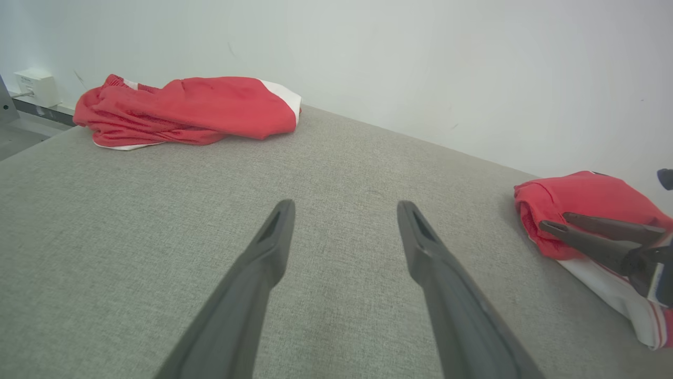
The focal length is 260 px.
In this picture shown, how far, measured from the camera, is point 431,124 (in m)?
0.647

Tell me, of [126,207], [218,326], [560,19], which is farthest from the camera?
[560,19]

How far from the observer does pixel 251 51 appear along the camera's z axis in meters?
0.608

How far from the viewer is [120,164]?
24.5 cm

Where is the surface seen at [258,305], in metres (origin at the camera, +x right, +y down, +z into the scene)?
(-0.021, 0.033, 0.069)

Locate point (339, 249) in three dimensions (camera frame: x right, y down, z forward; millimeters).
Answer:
(4, 57, 219)

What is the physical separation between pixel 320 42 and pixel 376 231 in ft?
1.641

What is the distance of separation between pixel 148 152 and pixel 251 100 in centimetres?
13.4

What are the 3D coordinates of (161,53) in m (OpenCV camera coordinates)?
(-0.442, -0.327, 0.638)

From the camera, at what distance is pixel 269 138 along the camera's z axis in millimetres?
327

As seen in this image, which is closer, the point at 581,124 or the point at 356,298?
the point at 356,298

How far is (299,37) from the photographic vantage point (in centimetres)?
57.8

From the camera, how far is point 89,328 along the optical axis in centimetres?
14.9

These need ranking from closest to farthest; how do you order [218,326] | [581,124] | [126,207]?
[218,326] → [126,207] → [581,124]

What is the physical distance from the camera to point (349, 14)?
543mm

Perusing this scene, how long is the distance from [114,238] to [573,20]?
81.1cm

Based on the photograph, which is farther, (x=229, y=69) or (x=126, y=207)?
(x=229, y=69)

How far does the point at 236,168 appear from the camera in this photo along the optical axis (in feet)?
0.884

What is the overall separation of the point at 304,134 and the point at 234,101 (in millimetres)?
98

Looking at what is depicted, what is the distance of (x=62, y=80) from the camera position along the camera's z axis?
713 mm

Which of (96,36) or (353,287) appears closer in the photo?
(353,287)

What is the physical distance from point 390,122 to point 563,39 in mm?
395

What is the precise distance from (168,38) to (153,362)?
28.50 inches
